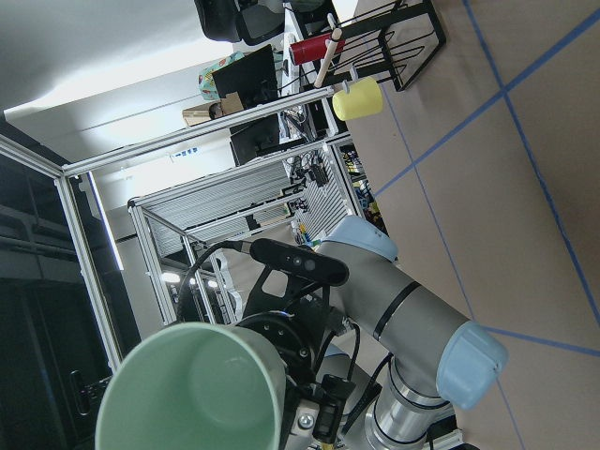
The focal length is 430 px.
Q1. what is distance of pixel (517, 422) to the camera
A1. 955 mm.

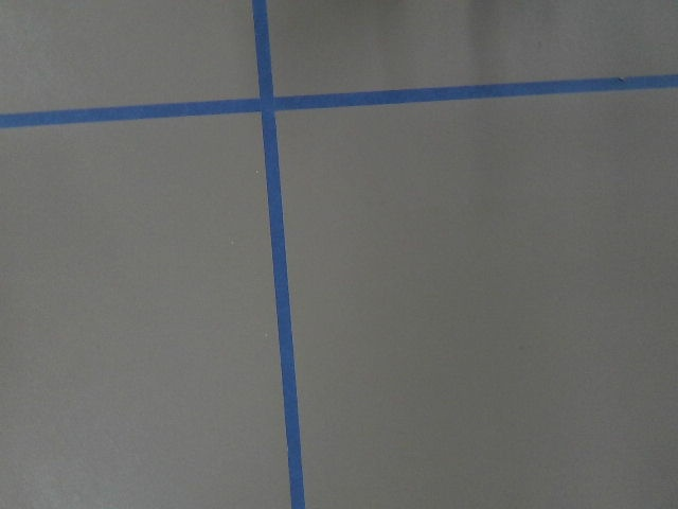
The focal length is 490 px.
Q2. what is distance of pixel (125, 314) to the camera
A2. 359 mm.

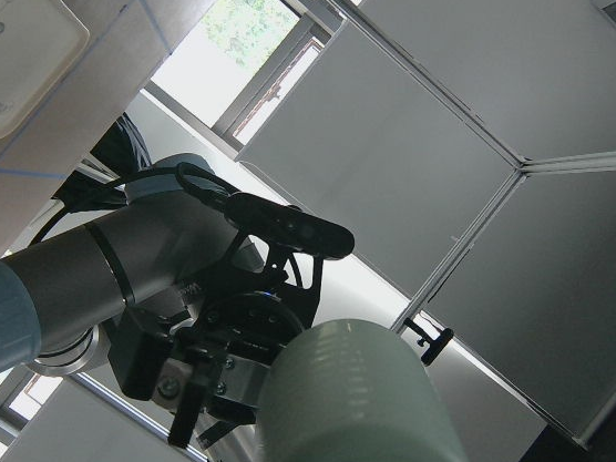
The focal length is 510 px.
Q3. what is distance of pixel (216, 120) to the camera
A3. 2654 mm.

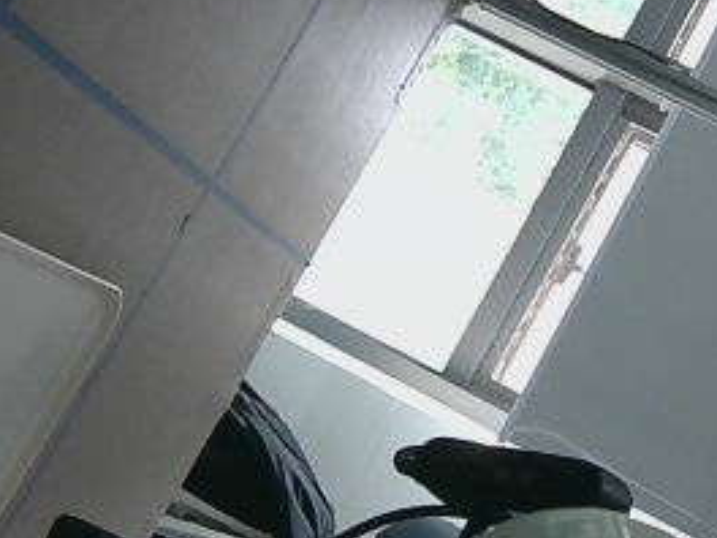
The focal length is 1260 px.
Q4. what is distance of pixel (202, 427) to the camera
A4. 1353 mm.

